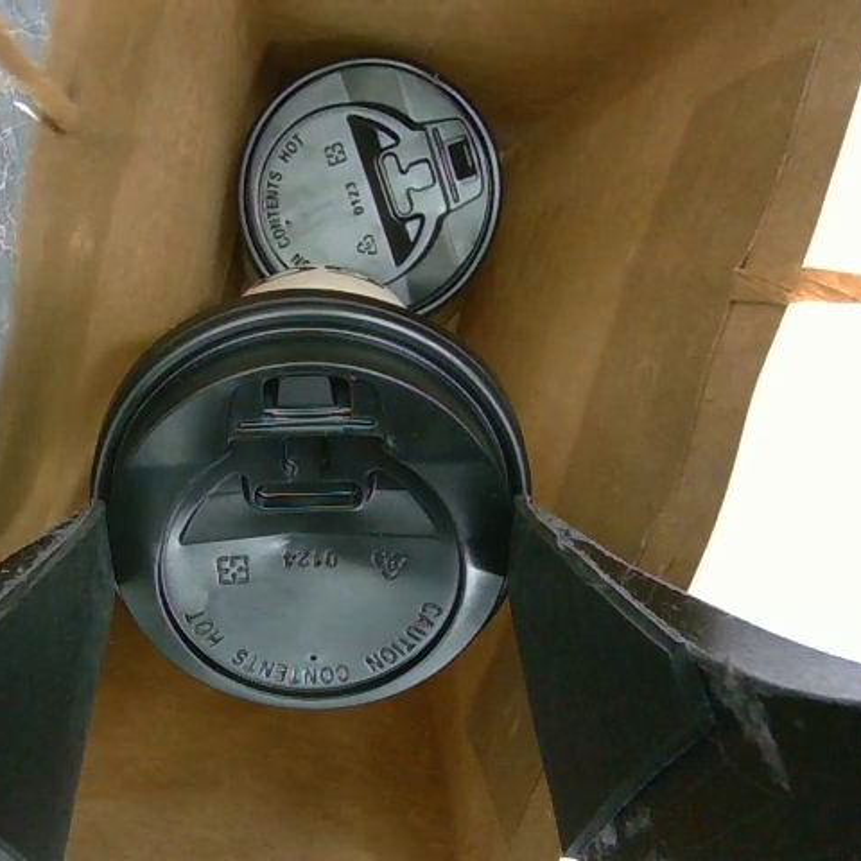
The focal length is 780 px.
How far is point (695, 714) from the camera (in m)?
0.073
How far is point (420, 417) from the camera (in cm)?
13.7
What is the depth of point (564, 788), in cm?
11.3
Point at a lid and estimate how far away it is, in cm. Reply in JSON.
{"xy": [370, 165], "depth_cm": 25.9}
